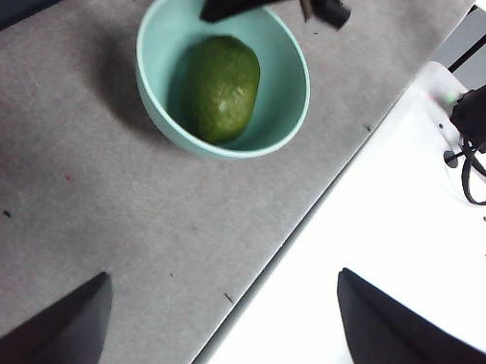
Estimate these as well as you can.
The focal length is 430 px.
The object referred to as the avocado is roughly 7.9 centimetres long.
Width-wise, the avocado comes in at 5.1 centimetres.
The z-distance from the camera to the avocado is 30.7 centimetres.
